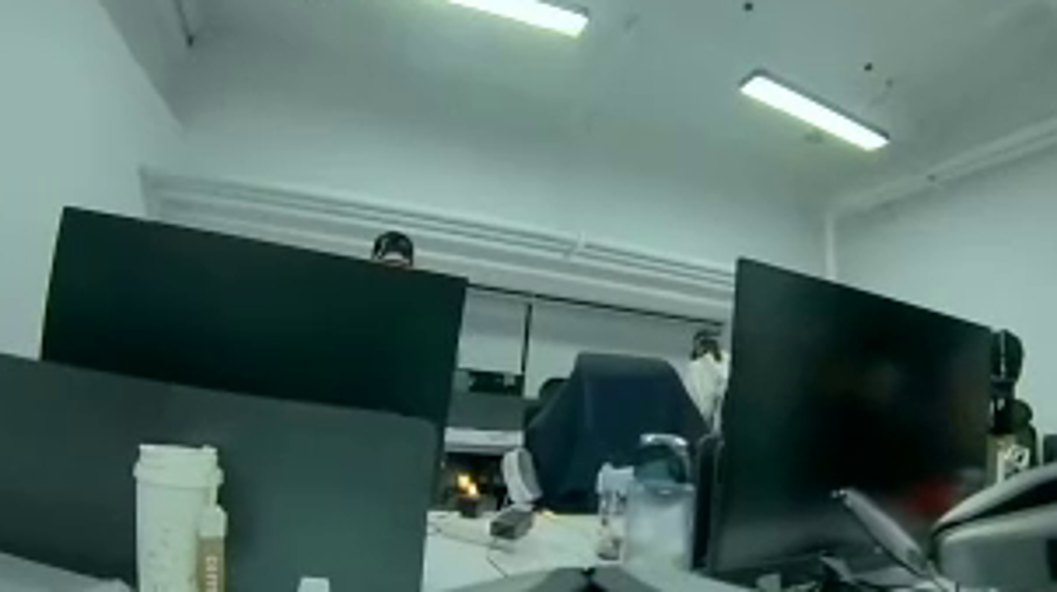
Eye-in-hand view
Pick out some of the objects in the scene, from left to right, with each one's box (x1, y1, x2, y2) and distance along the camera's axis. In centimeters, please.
1. black computer monitor: [42, 207, 466, 427], 60.2 cm
2. black computer monitor: [448, 368, 528, 431], 317.8 cm
3. black office chair: [522, 354, 707, 511], 138.0 cm
4. clear plastic bottle: [623, 434, 693, 571], 57.2 cm
5. black computer monitor: [704, 263, 990, 581], 61.1 cm

